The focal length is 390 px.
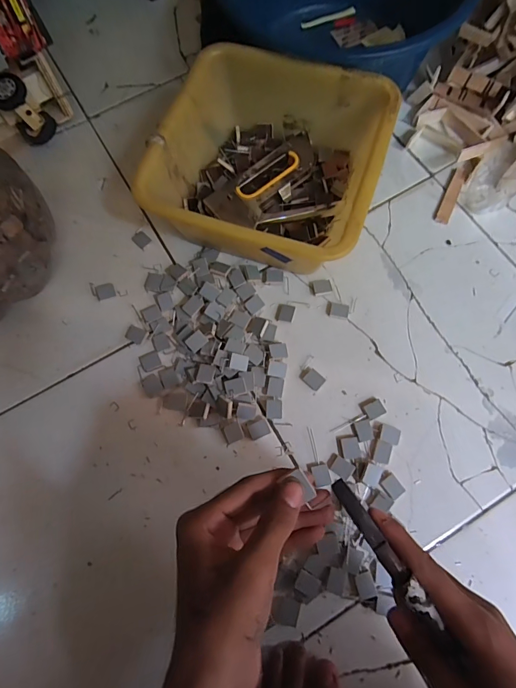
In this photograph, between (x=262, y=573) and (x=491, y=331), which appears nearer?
(x=262, y=573)

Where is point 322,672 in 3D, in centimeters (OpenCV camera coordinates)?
(6.5, 33.0, 38.6)

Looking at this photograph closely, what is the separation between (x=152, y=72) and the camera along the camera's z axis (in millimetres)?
685

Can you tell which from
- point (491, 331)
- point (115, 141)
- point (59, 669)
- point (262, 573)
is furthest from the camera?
point (115, 141)

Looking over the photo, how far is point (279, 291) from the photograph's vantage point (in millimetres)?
527

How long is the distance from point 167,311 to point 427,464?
37.8cm

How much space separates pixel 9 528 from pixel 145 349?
0.259 meters

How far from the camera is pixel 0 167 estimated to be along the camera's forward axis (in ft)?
1.396

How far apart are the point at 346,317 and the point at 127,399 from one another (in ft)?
1.001

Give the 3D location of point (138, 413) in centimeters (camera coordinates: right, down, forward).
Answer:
(-15.0, 8.8, 48.6)

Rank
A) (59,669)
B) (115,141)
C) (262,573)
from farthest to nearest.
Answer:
(115,141) > (59,669) > (262,573)

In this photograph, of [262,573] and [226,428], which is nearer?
[262,573]

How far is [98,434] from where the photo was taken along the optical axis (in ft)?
1.578

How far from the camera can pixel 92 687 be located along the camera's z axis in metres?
0.395

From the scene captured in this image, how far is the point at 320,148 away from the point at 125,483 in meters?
0.529

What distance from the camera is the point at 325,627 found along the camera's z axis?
1.362 ft

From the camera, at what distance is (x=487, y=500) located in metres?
0.446

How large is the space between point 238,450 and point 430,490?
0.751ft

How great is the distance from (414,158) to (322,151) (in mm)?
150

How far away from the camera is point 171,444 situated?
473 millimetres

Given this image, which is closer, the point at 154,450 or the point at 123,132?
the point at 154,450

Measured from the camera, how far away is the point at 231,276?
1.748 ft

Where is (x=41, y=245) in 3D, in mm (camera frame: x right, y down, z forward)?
(-269, -122, 479)
